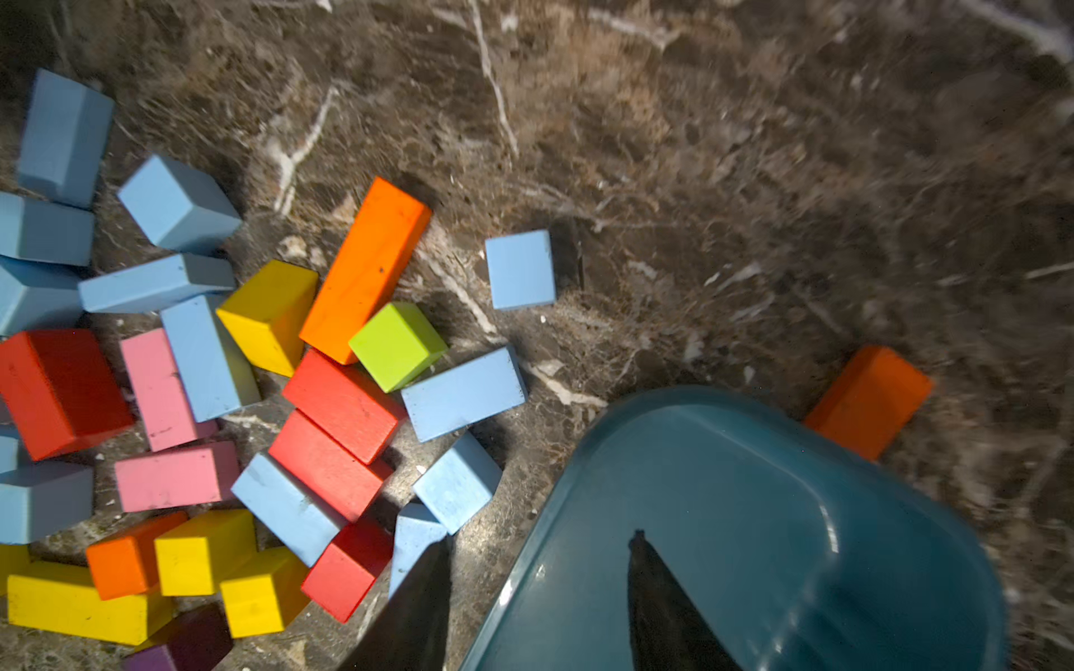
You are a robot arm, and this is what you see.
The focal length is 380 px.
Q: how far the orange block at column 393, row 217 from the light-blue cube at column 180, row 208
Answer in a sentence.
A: A string stretched from the orange block at column 393, row 217 to the light-blue cube at column 180, row 208 would measure 0.103 meters.
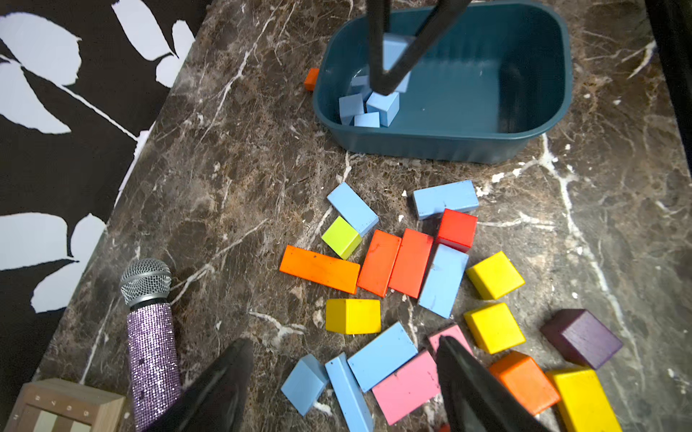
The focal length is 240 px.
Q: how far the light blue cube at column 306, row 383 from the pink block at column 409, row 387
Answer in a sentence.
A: A string stretched from the light blue cube at column 306, row 383 to the pink block at column 409, row 387 would measure 0.090 meters.
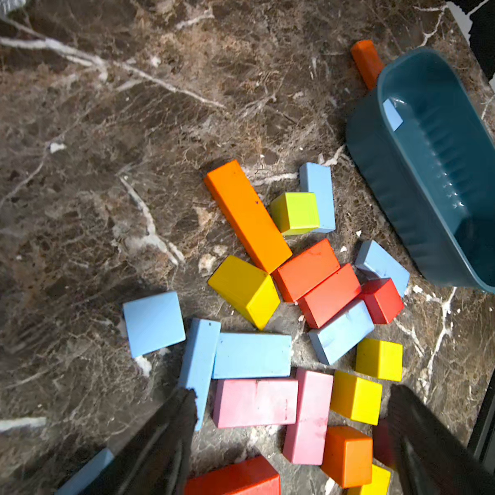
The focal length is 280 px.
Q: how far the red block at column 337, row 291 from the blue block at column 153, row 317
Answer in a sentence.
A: A string stretched from the red block at column 337, row 291 to the blue block at column 153, row 317 would measure 0.150 meters.
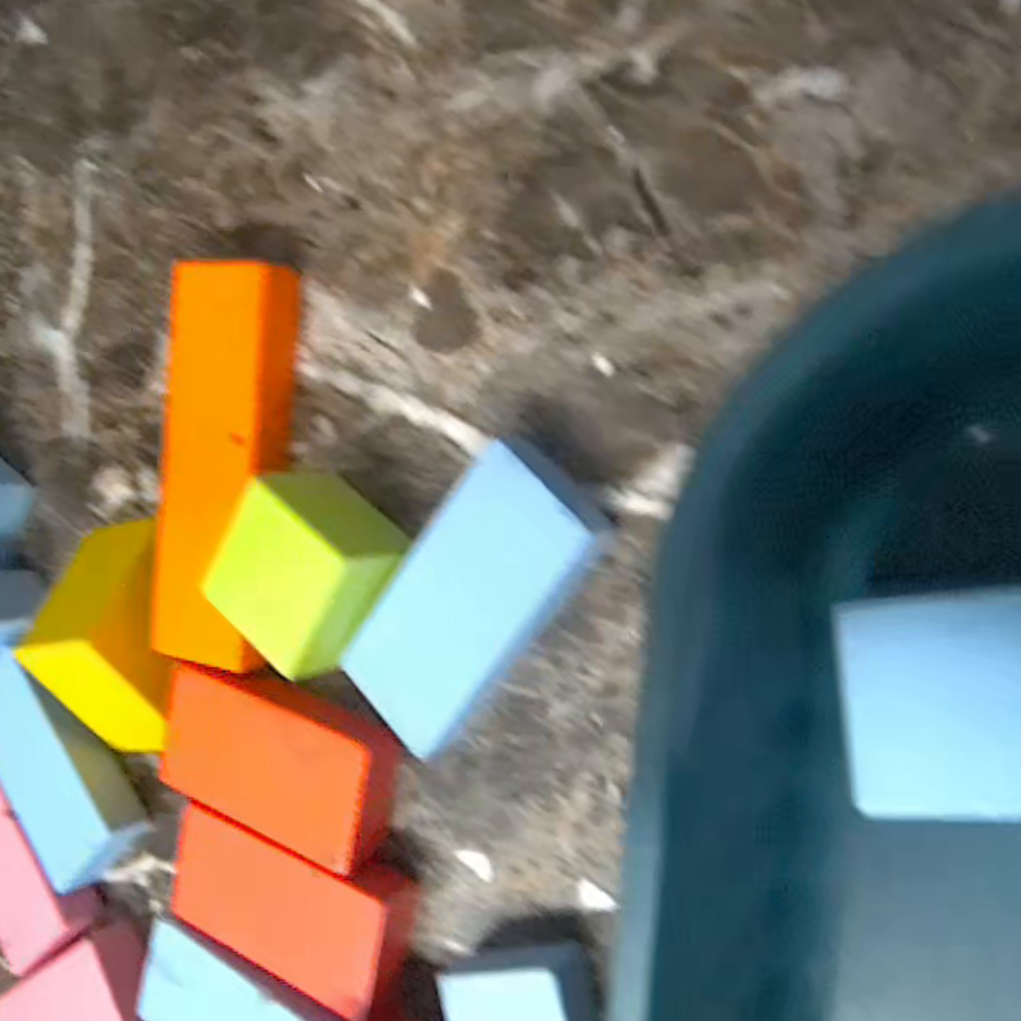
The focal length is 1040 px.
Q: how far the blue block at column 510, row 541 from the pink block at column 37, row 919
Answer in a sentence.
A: A string stretched from the blue block at column 510, row 541 to the pink block at column 37, row 919 would measure 0.177 meters.
